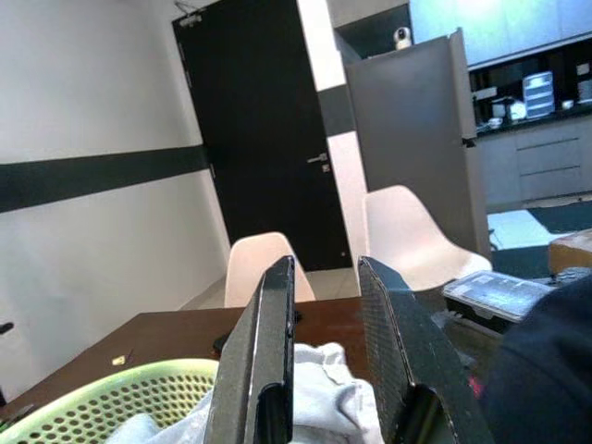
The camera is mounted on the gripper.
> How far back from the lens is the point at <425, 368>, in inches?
approx. 2.7 in
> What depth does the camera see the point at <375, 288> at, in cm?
approx. 9.3 cm
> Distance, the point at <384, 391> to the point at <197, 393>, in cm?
approx. 37.1 cm
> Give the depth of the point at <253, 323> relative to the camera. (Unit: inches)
approx. 3.2 in
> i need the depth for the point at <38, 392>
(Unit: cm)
approx. 65.2 cm
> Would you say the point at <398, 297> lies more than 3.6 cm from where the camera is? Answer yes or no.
yes
